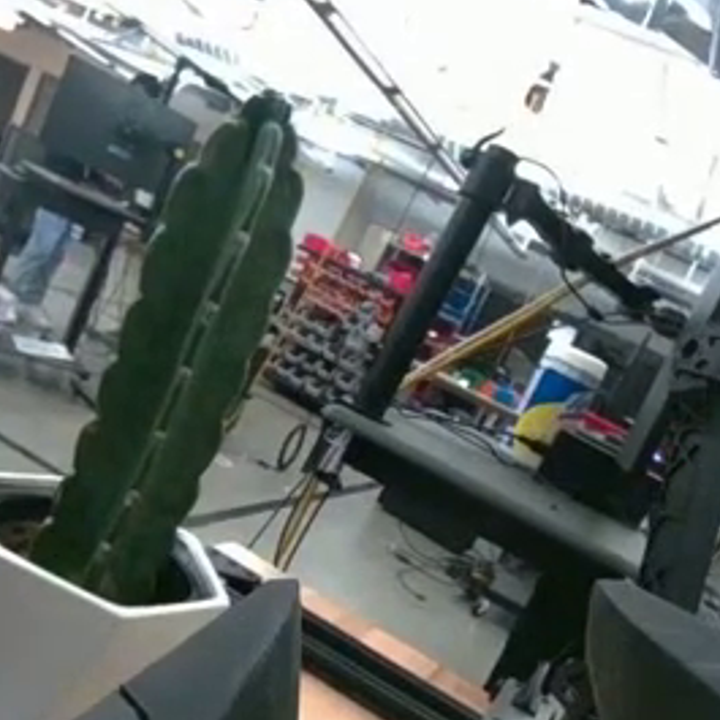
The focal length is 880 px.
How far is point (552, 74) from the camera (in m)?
3.976
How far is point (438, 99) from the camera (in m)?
4.150
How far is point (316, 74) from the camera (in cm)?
437.3
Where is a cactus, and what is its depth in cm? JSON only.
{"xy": [218, 251], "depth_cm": 38.2}
